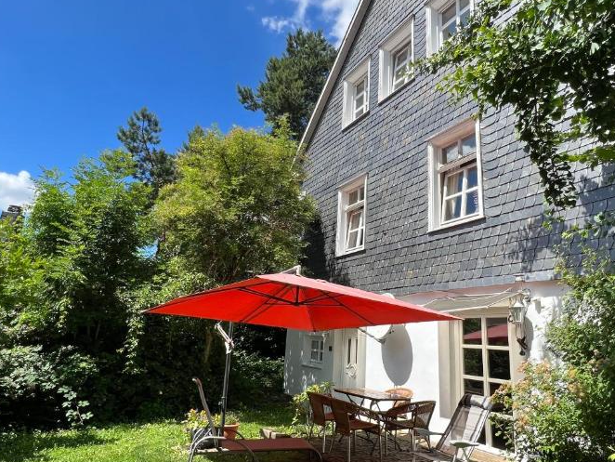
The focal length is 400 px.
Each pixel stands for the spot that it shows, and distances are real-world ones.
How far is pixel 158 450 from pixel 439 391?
182 inches

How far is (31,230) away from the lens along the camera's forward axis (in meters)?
9.85

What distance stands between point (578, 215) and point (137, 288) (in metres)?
8.94

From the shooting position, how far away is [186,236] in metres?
9.78

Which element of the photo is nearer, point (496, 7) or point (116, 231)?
point (496, 7)

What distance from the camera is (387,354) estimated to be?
318 inches

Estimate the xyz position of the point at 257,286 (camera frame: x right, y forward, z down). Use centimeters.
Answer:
(-58, 477, 67)

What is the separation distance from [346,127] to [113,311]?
7.45 m

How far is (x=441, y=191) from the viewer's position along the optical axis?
25.2 ft

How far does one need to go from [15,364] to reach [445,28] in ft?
36.0

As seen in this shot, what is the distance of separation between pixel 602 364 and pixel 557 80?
8.29 ft

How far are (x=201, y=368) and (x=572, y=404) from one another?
842 cm

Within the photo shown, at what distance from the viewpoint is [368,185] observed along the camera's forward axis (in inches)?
380

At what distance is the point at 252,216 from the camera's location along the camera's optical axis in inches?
398

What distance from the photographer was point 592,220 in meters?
4.86

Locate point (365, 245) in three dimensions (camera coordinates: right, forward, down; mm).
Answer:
(1378, 9321, 363)

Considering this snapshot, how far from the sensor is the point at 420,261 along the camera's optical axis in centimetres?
760

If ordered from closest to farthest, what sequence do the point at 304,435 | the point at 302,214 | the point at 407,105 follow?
the point at 304,435 → the point at 407,105 → the point at 302,214

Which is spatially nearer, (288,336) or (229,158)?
(229,158)

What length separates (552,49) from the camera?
338 centimetres

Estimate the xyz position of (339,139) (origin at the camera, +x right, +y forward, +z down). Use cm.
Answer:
(94, 1143, -256)

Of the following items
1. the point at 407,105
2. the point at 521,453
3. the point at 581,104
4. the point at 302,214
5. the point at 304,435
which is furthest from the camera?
the point at 302,214

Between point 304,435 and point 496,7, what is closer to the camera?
point 496,7
